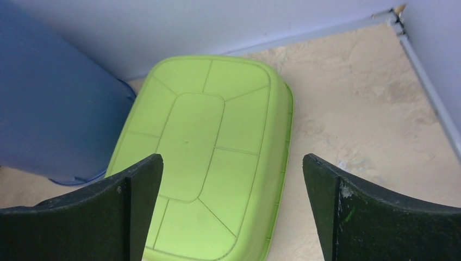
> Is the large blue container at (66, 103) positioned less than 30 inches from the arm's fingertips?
Yes
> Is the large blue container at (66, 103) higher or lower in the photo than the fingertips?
Higher
